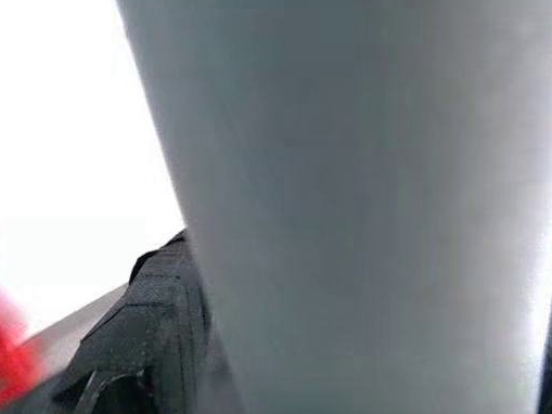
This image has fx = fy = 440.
Q: what depth is the spot at (148, 397) at
Roughly is fine.
A: Judging by eye, the spot at (148, 397) is 6 centimetres from the camera.
Q: Estimate the camera's range to the spot at (116, 318). Roughly is fine.
A: The depth of the spot at (116, 318) is 7 centimetres.
Q: How far from the camera would you say the spot at (388, 8) is? Roughly is fine.
A: Along the camera's viewing axis, the spot at (388, 8) is 3 centimetres out.
Q: Work out which of the spot at (491, 126) and the spot at (179, 366) is closer to the camera.
A: Of the spot at (179, 366) and the spot at (491, 126), the one nearer the lens is the spot at (491, 126).
Q: Measure the spot at (388, 8) to the spot at (116, 318), straight line. Roughly is fine.
A: The spot at (116, 318) lies at a distance from the spot at (388, 8) of about 6 centimetres.
Q: Along the viewing direction, how far away is the spot at (156, 302)? Roughly is fine.
A: The spot at (156, 302) appears at a camera distance of 7 centimetres.
Q: In this picture, how far from the camera is the spot at (163, 413)? Roughly is fine.
A: Measured from the camera, the spot at (163, 413) is 6 centimetres away.
Q: Give me the direct distance from the spot at (179, 366) to the spot at (148, 397). Roughly is fine.
A: Between the spot at (179, 366) and the spot at (148, 397), the distance is 1 centimetre.
